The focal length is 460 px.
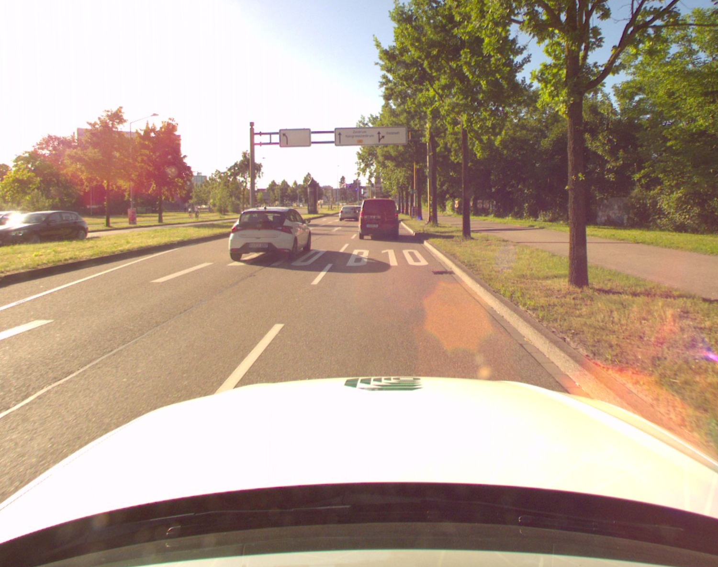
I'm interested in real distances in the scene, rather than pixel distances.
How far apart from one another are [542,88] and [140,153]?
146 ft

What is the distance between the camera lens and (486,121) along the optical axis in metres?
14.6

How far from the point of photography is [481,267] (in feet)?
31.7

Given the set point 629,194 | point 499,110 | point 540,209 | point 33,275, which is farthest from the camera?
point 540,209

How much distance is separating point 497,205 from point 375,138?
56.3 feet

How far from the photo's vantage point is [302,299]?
7.51 m

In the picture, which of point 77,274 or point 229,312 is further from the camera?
point 77,274

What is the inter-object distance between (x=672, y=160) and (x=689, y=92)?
4.85 meters

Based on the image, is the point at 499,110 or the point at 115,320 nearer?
the point at 115,320

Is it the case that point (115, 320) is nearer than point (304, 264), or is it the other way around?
point (115, 320)

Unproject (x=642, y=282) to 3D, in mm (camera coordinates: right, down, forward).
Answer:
(4629, -33, 7511)

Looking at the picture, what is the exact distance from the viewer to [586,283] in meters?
7.32

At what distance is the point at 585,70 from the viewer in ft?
21.8

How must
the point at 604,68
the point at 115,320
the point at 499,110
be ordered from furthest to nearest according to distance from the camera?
the point at 499,110, the point at 604,68, the point at 115,320

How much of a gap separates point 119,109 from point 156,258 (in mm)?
31012

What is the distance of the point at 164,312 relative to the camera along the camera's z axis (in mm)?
6748

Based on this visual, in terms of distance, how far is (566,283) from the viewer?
743cm

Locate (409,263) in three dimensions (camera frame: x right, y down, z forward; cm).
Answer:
(124, -51, 1150)

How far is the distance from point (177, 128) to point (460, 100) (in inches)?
1583

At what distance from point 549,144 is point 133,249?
77.9 feet

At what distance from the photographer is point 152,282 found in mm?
9249

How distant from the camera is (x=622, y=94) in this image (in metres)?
24.7

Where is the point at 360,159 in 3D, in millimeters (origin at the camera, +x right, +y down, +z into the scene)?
(207, -14673, 53833)
